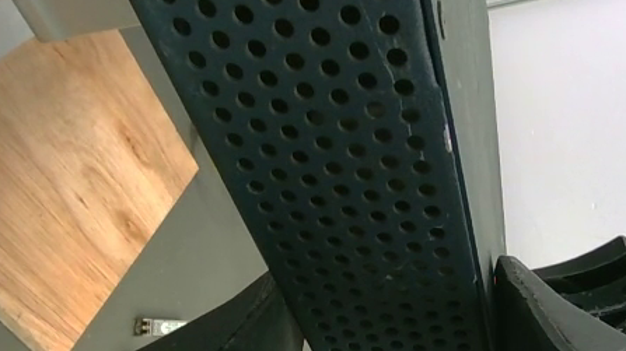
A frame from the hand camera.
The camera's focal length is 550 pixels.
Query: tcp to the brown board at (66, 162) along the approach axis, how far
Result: 0.180 m
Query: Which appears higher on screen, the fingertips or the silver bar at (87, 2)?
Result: The silver bar at (87, 2)
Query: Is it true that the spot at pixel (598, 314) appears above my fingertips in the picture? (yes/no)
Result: No
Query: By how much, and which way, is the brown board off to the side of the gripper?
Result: 0.233 m left
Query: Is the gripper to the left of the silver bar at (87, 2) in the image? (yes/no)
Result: No
